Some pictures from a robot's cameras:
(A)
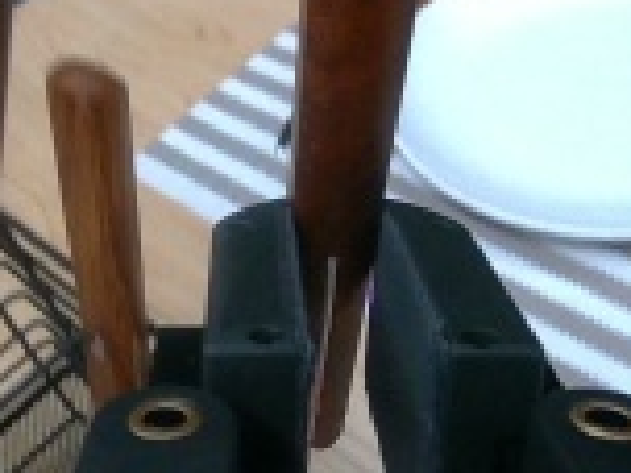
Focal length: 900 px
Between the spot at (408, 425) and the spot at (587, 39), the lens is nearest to the spot at (408, 425).
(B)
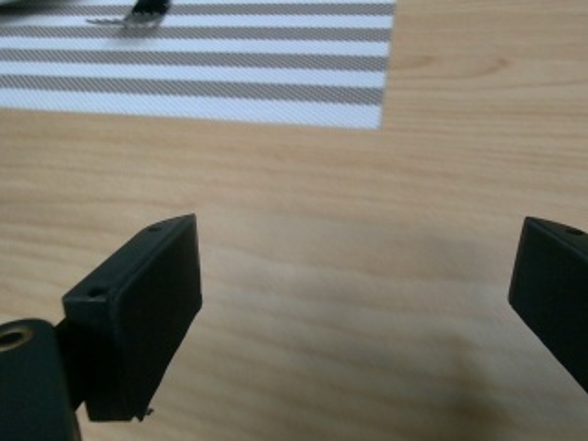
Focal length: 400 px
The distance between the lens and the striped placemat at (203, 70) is 207 mm.
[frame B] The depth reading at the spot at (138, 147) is 184 mm.
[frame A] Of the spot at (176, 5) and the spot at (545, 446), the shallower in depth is the spot at (545, 446).
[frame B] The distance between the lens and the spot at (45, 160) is 190 mm.
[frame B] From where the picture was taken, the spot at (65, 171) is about 184 mm away.
